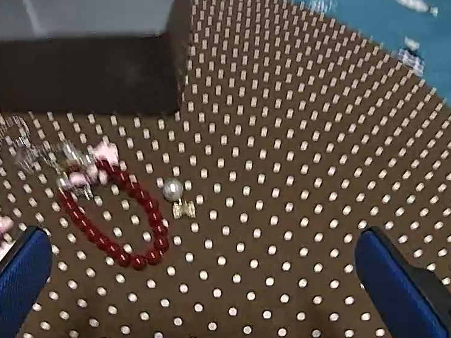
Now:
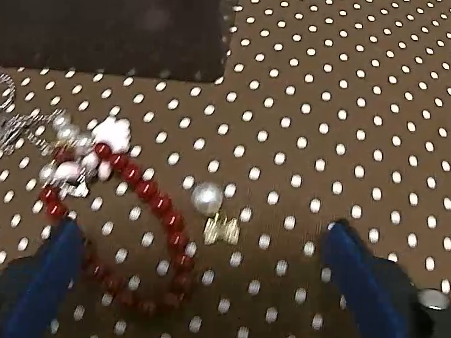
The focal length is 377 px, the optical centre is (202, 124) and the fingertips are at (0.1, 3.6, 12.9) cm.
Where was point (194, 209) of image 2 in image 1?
[165, 198]
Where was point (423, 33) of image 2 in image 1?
[343, 75]
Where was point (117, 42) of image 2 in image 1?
[100, 91]
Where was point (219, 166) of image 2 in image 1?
[180, 170]
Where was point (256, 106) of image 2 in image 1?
[203, 130]
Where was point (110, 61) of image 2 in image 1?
[96, 104]
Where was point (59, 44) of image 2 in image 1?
[57, 94]
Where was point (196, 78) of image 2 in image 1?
[161, 114]
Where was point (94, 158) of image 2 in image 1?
[95, 170]
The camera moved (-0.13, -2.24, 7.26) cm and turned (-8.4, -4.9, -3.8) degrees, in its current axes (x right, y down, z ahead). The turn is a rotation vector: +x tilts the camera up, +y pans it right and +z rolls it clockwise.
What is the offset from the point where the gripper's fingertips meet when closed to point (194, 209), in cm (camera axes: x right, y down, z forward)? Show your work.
Same point in image 1: (165, 198)
Lens distortion: small
With the camera's turn undone = (165, 198) rotated by (8.4, 4.9, 3.8) degrees = (195, 140)
Parallax in y = 140 − 209 = -69 px
Pixels from centre = 140 − 124 = 16 px
Depth = (focal length × move down − pixels from centre × move ahead) ÷ parallax = (377 × (-2.24) − 16 × 7.26) ÷ (-69) = (-844.48 − 116.16) ÷ (-69) = -960.64 ÷ (-69) = 13.9 cm
Right of the camera = (x − centre x) × depth ÷ focal length = (194 − 202) × 13.9 ÷ 377 = -0.3 cm
Down from the camera = (y − centre y) × depth ÷ focal length = (209 − 124) × 13.9 ÷ 377 = 3.1 cm
From the fingertips = (right, down, depth) − fingertips = (-0.3, 3.1, 13.9) − (0.1, 3.6, 12.9) = (-0.4, -0.5, 1.0) cm
Would closing now pinch that exact spot? maybe
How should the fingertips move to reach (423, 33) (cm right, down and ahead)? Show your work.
Same point in image 1: (343, 75)
Lens distortion: too large to triangulate
Estimated depth ≈ 18.0 cm
Right of the camera ≈ 12.4 cm
Down from the camera ≈ -5.1 cm
From the fingertips = (right, down, depth) − fingertips = (12.4, -5.1, 18.0) − (0.1, 3.6, 12.9) = (12.3, -8.7, 5.1) cm
Would closing now pinch that exact spot? no
